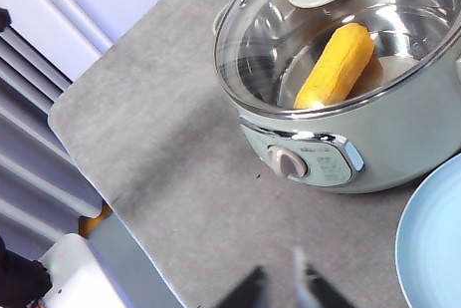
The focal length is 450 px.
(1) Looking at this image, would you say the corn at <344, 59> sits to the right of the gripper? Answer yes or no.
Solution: yes
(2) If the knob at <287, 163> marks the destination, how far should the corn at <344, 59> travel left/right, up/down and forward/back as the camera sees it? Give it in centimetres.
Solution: left: 5.3 cm, down: 10.0 cm, back: 3.8 cm
